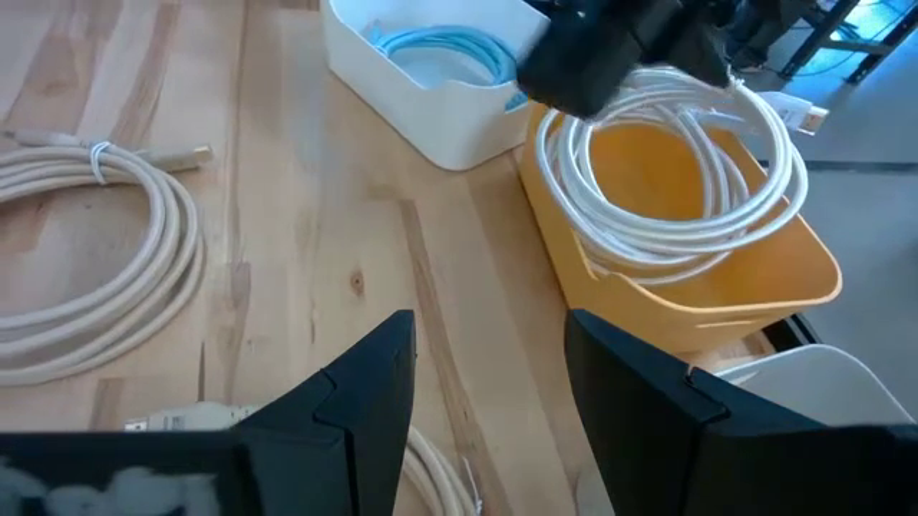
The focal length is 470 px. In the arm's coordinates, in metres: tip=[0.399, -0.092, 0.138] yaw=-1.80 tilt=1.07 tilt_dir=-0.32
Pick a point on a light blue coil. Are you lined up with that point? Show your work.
Light blue coil: pixel (436, 52)
Going straight down, the gripper lands at: (428, 494)
Gap right in the picture ≈ -0.011 m
Gap up in the picture ≈ 0.385 m
Picture right, in the arm's axes = (cos(yaw), sin(yaw)) = (cos(-1.80), sin(-1.80)) = (-0.227, -0.974)
Picture up, in the arm's axes = (-sin(yaw), cos(yaw)) = (0.974, -0.227)
Move = gap right × picture right + gap up × picture up = -0.011 × (-0.227, -0.974) + 0.385 × (0.974, -0.227) = (0.377, -0.077) m
Target = tip + move = (0.399, -0.092) + (0.377, -0.077) = (0.776, -0.169) m
Length of the move = √(0.377² + (-0.077)²) = 0.385 m
Lined up (within 0.02 m)? 0.385 ≥ 0.02, so no
